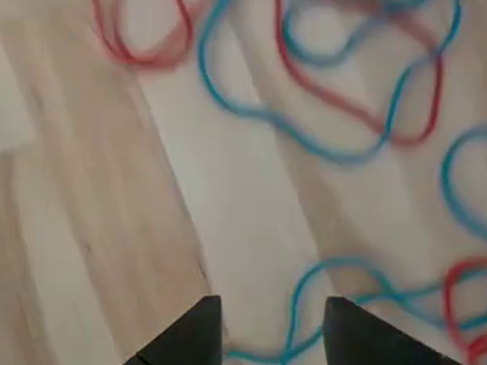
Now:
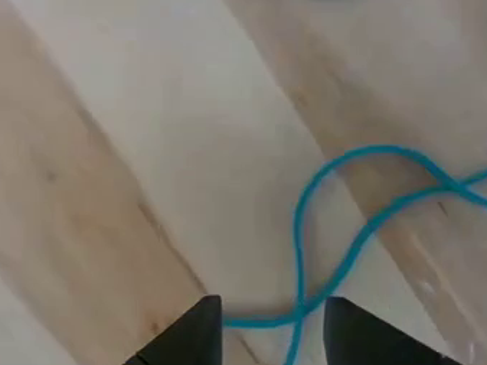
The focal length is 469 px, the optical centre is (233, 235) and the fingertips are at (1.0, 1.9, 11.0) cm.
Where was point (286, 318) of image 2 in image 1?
[276, 359]
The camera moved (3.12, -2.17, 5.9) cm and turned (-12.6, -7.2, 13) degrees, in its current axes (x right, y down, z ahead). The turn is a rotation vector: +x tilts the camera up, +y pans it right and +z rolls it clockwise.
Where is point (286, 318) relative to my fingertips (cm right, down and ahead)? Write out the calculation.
Same point in image 1: (276, 359)
Lens distortion: small
Corrected for the turn = (276, 359) rotated by (12.6, 7.2, -13) degrees = (349, 236)
Shift in y = 236 - 318 = -82 px
Pixels from centre = 236 - 235 = 1 px
Depth = (focal length × move down - pixels from centre × move ahead) / shift = (469 × (-2.17) - 1 × 5.9) / (-82) = (-1017.73 - 5.9) / (-82) = -1023.63 / (-82) = 12.5 cm
Right of the camera = (x - centre x) × depth / focal length = (286 - 233) × 12.5 / 469 = 1.4 cm
Down from the camera = (y - centre y) × depth / focal length = (318 - 235) × 12.5 / 469 = 2.2 cm
Offset = (right, down, depth) - fingertips = (1.4, 2.2, 12.5) - (1.0, 1.9, 11.0) = (0.4, 0.3, 1.5) cm
Would the fingertips close on that exact spot? maybe
